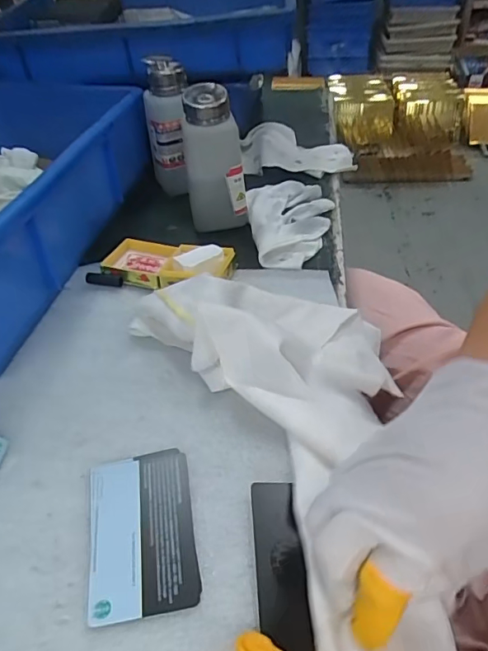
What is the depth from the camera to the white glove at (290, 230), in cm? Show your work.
Edges: (290, 180), (290, 269)
Actual size across the view ≈ 8.9 cm
Size in the image = 269 − 180 = 89 px
Focal length ≈ 480 px
Distance from the camera = focal length × actual size ÷ size in the image = 480 × 8.9 ÷ 89 = 48.0 cm
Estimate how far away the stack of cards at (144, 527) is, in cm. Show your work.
Edges: (144, 454), (144, 617)
Actual size across the view ≈ 8.8 cm
Size in the image = 617 − 454 = 163 px
Distance from the camera = focal length × actual size ÷ size in the image = 480 × 8.8 ÷ 163 = 25.9 cm
